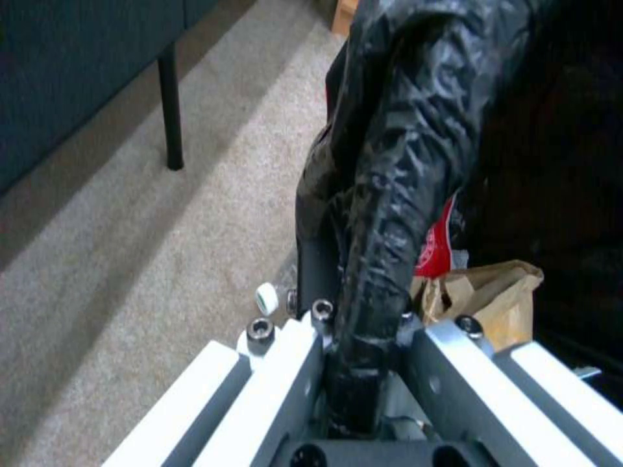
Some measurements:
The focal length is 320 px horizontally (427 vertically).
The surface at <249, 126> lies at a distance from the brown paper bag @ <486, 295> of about 0.525 m.
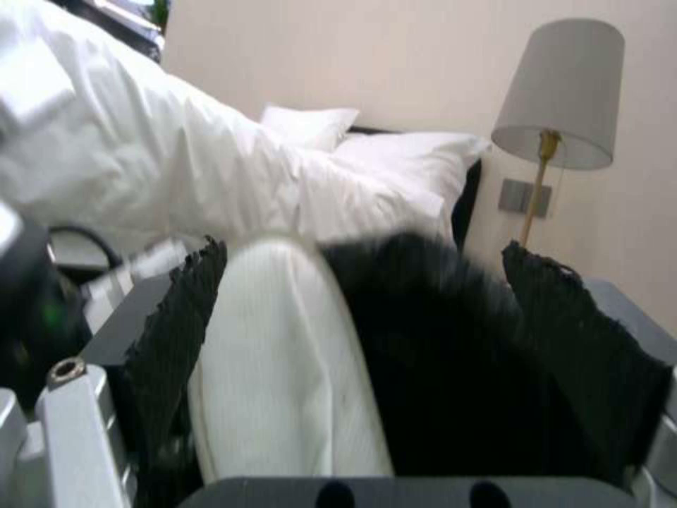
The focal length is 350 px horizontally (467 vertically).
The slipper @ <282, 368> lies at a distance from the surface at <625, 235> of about 1.320 m.
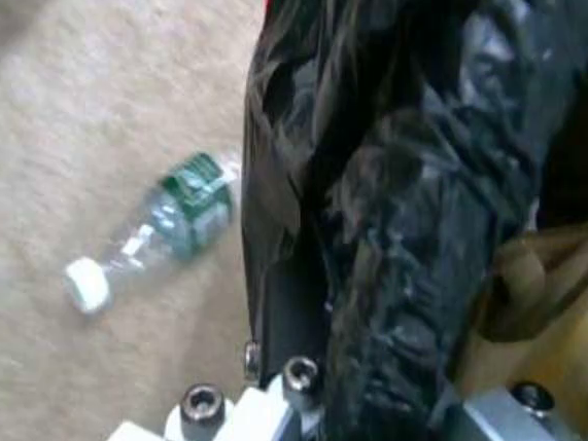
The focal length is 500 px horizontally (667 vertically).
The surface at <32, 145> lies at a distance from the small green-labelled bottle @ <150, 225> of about 0.146 m.
